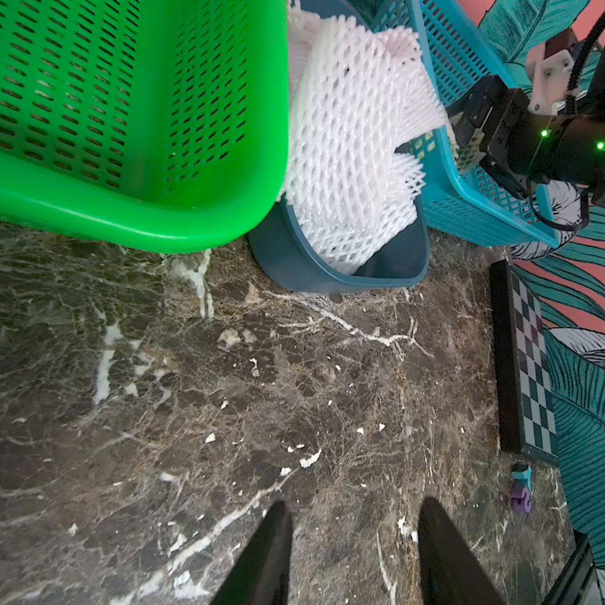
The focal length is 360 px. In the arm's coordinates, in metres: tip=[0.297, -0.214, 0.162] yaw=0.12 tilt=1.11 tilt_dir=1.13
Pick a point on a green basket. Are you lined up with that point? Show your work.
Green basket: at (95, 119)
Spot straight below the gripper: (148, 495)
Error right in the picture ~ -0.067 m
Error up in the picture ~ 0.185 m
Picture right, in the arm's axes = (cos(yaw), sin(yaw)) = (cos(0.12), sin(0.12)) = (0.993, 0.120)
Picture up, in the arm's axes = (-sin(yaw), cos(yaw)) = (-0.120, 0.993)
Move = error right * picture right + error up * picture up = -0.067 * (0.993, 0.120) + 0.185 * (-0.120, 0.993) = (-0.089, 0.176) m
Goal = tip + move = (0.297, -0.214) + (-0.089, 0.176) = (0.208, -0.038) m
Length of the move = sqrt((-0.089)**2 + 0.176**2) = 0.197 m
Lined up (within 0.02 m)? 0.197 >= 0.02, so no
